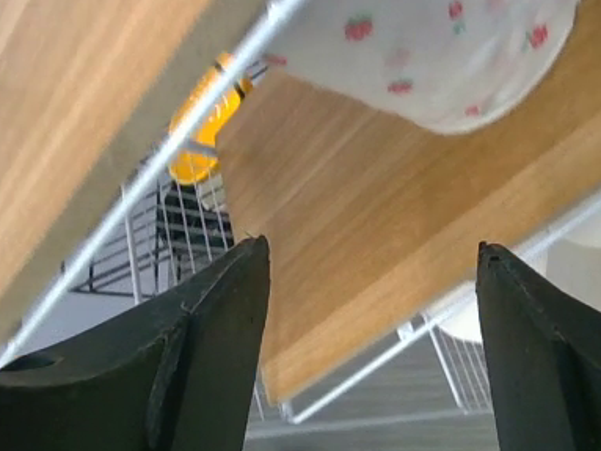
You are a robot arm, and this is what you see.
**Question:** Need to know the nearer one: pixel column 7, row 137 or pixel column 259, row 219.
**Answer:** pixel column 7, row 137

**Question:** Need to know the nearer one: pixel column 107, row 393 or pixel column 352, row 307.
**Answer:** pixel column 107, row 393

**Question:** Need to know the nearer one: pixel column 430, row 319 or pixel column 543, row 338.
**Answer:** pixel column 543, row 338

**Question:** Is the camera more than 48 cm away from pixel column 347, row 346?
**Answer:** No

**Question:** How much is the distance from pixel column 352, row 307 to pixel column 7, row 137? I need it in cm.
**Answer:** My estimate is 17.1 cm.

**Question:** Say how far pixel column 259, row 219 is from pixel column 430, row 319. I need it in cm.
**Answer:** About 13.8 cm.

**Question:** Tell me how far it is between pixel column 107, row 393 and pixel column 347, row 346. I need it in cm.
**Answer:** About 24.3 cm, straight-line.

